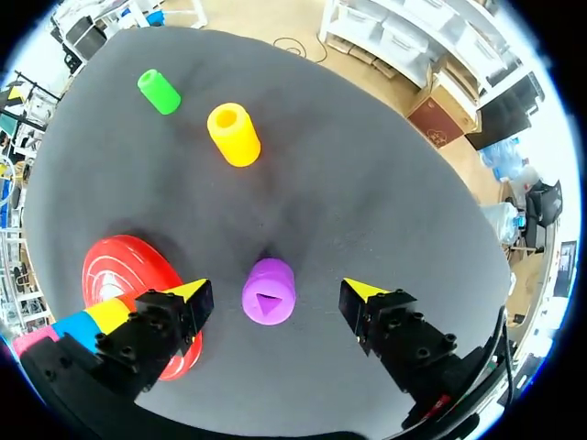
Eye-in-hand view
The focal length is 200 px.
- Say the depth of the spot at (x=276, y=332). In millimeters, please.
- About 150mm.
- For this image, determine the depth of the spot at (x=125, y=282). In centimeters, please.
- 12.4cm from the camera.
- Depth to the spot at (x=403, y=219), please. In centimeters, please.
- Somewhere near 15.5cm.
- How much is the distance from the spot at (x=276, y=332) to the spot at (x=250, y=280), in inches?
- Estimated: 3.1in.
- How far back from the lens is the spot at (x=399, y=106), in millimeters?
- Roughly 954mm.
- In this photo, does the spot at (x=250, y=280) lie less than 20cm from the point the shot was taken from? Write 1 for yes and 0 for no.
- 1
